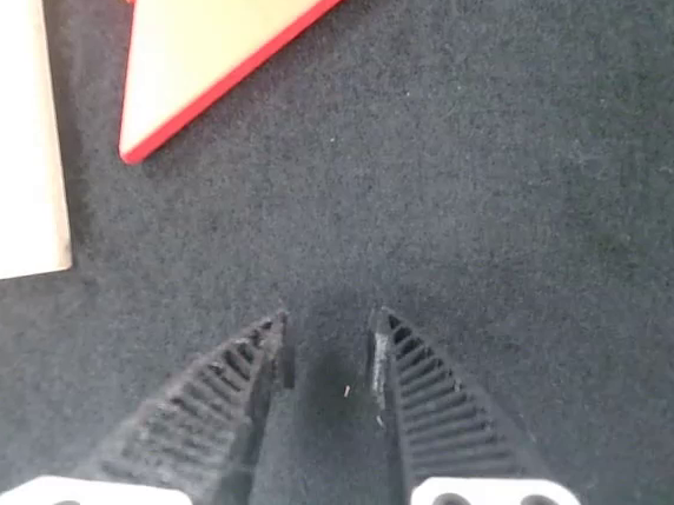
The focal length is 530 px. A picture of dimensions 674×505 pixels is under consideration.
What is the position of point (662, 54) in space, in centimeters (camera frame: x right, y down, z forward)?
(8.7, -5.3, 14.1)

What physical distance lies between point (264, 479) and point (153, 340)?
1.75 inches

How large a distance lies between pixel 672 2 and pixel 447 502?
0.472ft

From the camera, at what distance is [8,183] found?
0.132m

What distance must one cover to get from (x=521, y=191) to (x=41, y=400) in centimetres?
13.2

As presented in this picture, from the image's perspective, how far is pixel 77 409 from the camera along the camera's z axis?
0.433 feet

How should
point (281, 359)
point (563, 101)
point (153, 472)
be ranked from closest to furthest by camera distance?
point (153, 472)
point (281, 359)
point (563, 101)

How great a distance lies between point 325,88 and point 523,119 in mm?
52

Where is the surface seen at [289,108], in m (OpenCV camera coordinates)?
(-0.012, -0.037, 0.138)

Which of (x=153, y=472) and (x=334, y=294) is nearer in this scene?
(x=153, y=472)

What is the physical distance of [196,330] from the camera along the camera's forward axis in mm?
134

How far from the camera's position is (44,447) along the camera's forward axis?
0.131m

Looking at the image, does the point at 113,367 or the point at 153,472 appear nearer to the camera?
the point at 153,472

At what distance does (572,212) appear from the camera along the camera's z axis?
13.8 centimetres

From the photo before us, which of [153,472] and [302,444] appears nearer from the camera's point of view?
[153,472]

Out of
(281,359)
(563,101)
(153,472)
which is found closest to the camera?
(153,472)

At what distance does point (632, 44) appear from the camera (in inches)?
5.57

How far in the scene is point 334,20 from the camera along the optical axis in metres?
0.140

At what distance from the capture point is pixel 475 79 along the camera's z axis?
140 millimetres

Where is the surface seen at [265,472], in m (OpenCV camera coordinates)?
(-0.018, 0.055, 0.133)

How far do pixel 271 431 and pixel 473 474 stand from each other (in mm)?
65

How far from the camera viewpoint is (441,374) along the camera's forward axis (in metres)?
0.105

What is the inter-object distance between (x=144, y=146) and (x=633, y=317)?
133 mm
